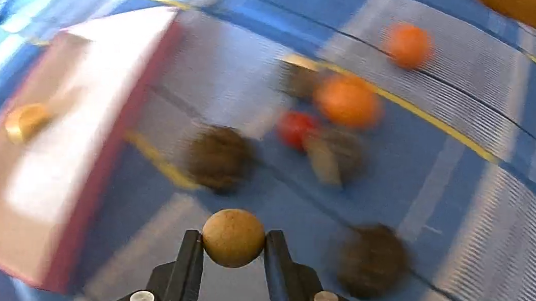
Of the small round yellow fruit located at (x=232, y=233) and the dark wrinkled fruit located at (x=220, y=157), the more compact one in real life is the small round yellow fruit.
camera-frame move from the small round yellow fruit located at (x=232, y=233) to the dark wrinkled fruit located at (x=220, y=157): 1cm to the left, 3cm up and 9cm forward
